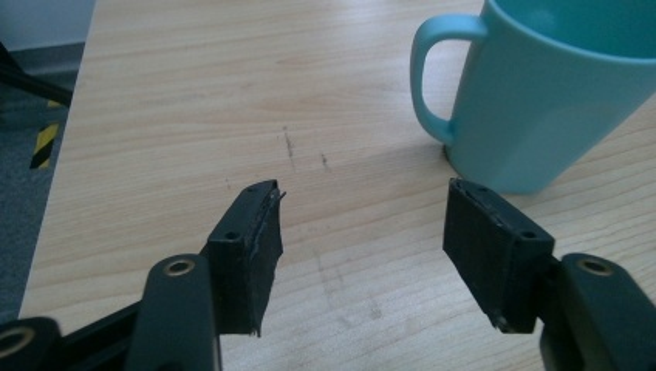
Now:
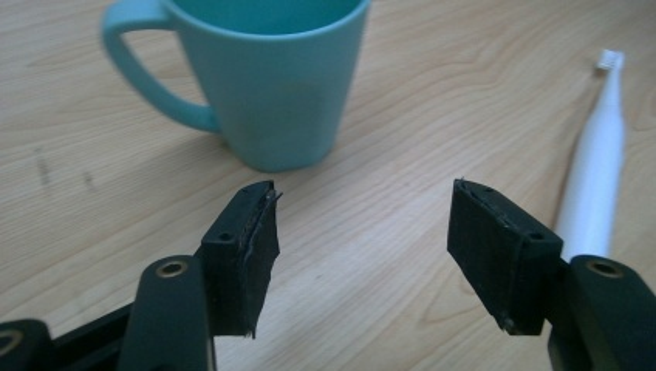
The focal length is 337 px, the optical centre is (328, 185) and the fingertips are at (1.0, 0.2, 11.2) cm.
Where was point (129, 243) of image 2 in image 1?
[359, 222]
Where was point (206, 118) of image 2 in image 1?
[443, 128]
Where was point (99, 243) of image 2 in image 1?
[334, 216]
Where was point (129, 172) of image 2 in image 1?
[358, 162]
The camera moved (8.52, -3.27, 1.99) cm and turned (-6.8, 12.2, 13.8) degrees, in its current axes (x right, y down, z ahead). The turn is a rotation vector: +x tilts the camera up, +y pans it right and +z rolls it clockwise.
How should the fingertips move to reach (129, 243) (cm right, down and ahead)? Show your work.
In image 1: (359, 222)
Lens distortion: small
Without the rotation = (359, 222) rotated by (6.8, -12.2, -13.8) degrees = (291, 182)
Shift in x = 291 − 129 = 162 px
Pixels from centre = 291 − 328 = -37 px
Depth = (focal length × move right − pixels from centre × move ahead) ÷ shift = (337 × 8.52 − (-37) × 1.99) ÷ 162 = (2871.24 − (-73.63)) ÷ 162 = 2944.87 ÷ 162 = 18.2 cm
Right of the camera = (x − centre x) × depth ÷ focal length = (129 − 328) × 18.2 ÷ 337 = -10.7 cm
Down from the camera = (y − centre y) × depth ÷ focal length = (243 − 185) × 18.2 ÷ 337 = 3.1 cm
Offset = (right, down, depth) − fingertips = (-10.7, 3.1, 18.2) − (1.0, 0.2, 11.2) = (-11.7, 2.9, 7.0) cm
Between the fingers? no
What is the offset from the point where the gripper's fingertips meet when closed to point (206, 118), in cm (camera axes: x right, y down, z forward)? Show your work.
In image 1: (443, 128)
Lens distortion: small
Without the rotation = (443, 128) rotated by (6.8, -12.2, -13.8) degrees = (349, 72)
Shift in x = 349 − 206 = 143 px
Pixels from centre = 349 − 328 = 21 px
Depth = (focal length × move right − pixels from centre × move ahead) ÷ shift = (337 × 8.52 − 21 × 1.99) ÷ 143 = (2871.24 − 41.79) ÷ 143 = 2829.45 ÷ 143 = 19.8 cm
Right of the camera = (x − centre x) × depth ÷ focal length = (206 − 328) × 19.8 ÷ 337 = -7.2 cm
Down from the camera = (y − centre y) × depth ÷ focal length = (118 − 185) × 19.8 ÷ 337 = -3.9 cm
Offset = (right, down, depth) − fingertips = (-7.2, -3.9, 19.8) − (1.0, 0.2, 11.2) = (-8.2, -4.1, 8.6) cm
Between the fingers? no
